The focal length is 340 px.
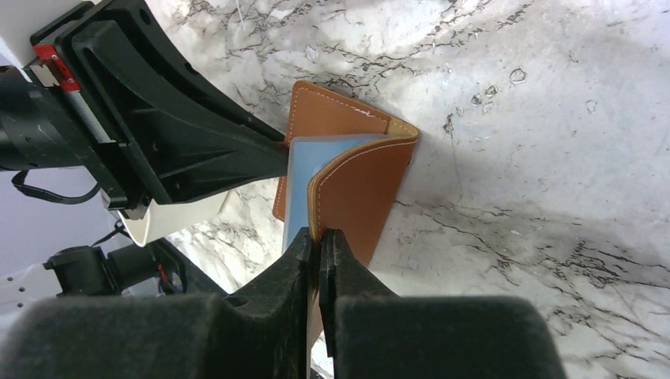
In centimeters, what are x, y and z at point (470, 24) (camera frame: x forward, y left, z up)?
(14.4, -5.7, 7.1)

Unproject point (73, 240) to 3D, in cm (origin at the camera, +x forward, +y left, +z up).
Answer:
(71.3, 55.7, -10.2)

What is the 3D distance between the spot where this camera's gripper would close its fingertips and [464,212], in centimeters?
7.4

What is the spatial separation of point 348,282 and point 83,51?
147 mm

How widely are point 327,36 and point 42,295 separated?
18.79 inches

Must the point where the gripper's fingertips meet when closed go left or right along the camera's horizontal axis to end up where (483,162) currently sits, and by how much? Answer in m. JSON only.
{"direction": "right", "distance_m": 0.074}

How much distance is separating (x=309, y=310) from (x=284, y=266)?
16 mm

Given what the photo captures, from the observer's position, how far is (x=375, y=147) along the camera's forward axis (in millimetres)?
159

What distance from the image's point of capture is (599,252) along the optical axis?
135 millimetres

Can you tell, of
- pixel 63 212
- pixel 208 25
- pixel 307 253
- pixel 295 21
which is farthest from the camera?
pixel 63 212

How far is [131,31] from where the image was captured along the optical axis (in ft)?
0.546

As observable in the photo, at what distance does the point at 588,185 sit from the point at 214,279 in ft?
1.326

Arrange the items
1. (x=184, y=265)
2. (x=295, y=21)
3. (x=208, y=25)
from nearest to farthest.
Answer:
(x=295, y=21) < (x=208, y=25) < (x=184, y=265)

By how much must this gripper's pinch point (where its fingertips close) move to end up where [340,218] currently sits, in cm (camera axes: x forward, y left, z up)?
(0.6, -0.8, 0.6)

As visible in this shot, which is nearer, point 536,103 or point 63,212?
point 536,103

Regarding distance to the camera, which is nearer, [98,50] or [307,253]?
[307,253]

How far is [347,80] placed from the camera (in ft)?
0.649

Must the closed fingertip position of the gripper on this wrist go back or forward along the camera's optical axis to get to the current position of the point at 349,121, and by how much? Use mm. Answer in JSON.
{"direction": "forward", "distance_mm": 37}

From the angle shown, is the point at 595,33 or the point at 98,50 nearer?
the point at 595,33

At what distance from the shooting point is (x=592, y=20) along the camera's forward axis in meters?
0.117

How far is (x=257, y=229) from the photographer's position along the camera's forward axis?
1.039 feet

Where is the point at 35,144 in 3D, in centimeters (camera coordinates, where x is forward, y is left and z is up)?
(17.1, 15.3, 2.4)

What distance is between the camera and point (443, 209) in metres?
0.178

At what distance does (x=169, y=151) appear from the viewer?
19.1cm

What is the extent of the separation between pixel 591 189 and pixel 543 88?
43 millimetres

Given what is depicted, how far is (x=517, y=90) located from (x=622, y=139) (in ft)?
0.133

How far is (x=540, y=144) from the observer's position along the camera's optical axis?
0.456 feet
